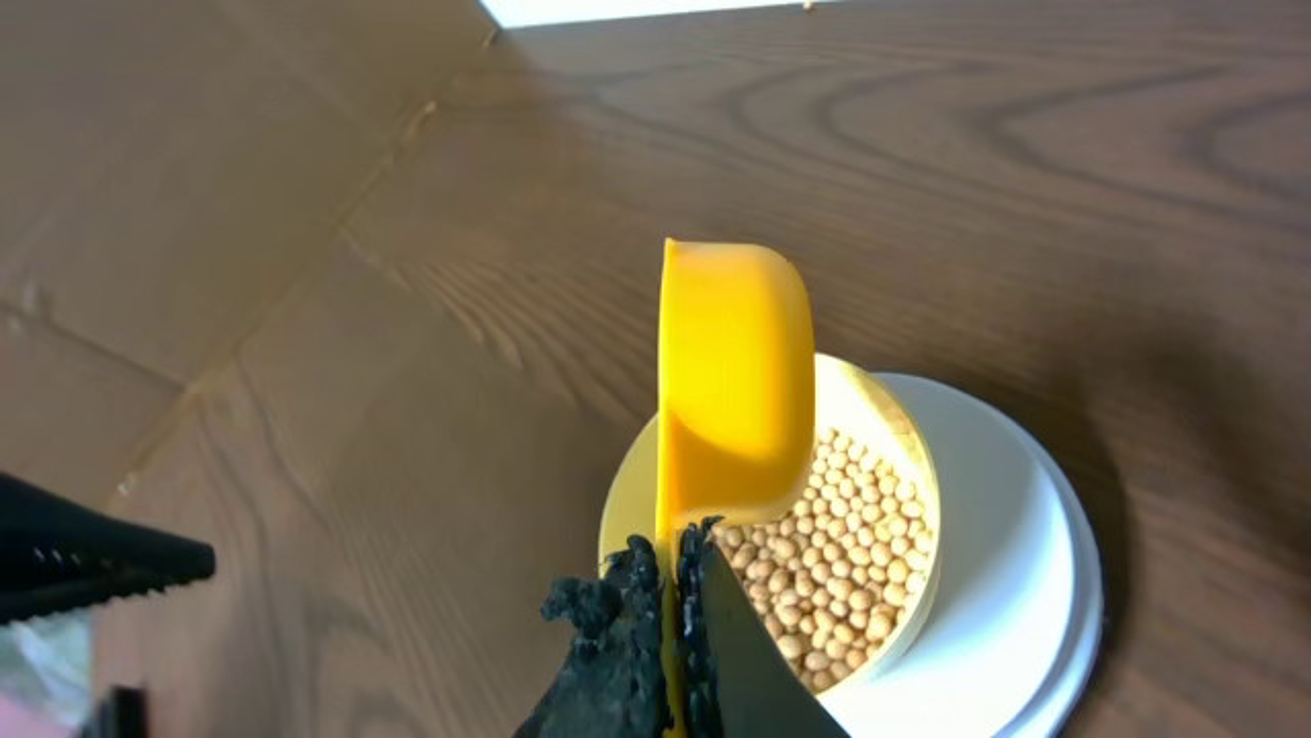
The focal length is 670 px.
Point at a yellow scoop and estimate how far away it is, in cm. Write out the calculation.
Location: (734, 431)
Endpoints: (657, 408), (811, 412)
Span in the image = √((811 − 657)² + (412 − 408)²) = 154 px
Actual span ≈ 2.5 cm
Distance from the camera = focal length × actual span / span in the image = 670 × 2.5 / 154 = 10.9 cm
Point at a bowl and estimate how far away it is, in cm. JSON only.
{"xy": [857, 408], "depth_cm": 22.4}
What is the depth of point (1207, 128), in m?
0.28
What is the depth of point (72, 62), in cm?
63.8
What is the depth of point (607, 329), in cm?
43.4
